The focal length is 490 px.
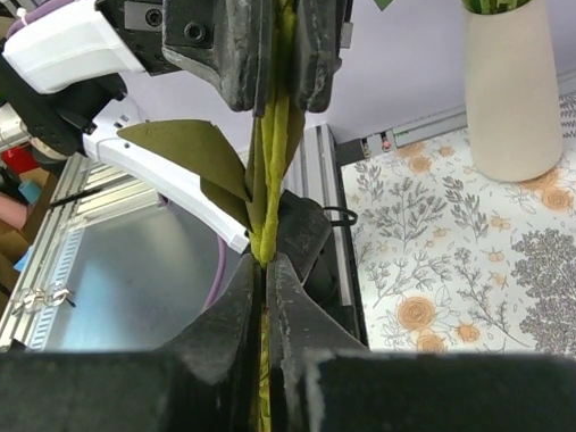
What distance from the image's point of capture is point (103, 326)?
27.47 inches

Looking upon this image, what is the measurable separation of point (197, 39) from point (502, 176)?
1.700 feet

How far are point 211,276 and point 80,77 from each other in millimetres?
357

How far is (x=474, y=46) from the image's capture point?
476mm

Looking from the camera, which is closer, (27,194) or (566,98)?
(566,98)

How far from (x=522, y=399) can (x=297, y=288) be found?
0.265 ft

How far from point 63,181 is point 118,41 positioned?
80.8cm

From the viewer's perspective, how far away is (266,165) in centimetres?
11.8

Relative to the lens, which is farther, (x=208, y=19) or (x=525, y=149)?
(x=525, y=149)

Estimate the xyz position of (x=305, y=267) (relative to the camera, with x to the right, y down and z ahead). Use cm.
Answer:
(1.6, 5.1, 48.8)

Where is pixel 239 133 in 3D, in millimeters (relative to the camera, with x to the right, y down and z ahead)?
(-81, -136, 804)

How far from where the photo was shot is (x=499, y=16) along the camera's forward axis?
44.0 centimetres

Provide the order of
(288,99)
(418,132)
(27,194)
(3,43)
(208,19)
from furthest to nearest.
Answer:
(27,194)
(418,132)
(3,43)
(208,19)
(288,99)

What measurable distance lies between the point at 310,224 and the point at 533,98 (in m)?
0.258

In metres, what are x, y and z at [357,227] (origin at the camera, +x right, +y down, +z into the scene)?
(0.088, 0.015, 0.634)

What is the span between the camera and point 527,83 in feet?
1.592

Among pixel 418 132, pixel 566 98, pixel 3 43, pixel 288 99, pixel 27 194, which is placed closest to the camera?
pixel 288 99

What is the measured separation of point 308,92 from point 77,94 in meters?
0.429

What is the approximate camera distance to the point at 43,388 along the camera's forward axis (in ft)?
0.103

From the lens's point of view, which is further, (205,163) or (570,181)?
(570,181)

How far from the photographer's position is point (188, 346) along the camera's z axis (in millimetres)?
76

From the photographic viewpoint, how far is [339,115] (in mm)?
783

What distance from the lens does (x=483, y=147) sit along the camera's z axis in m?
0.566
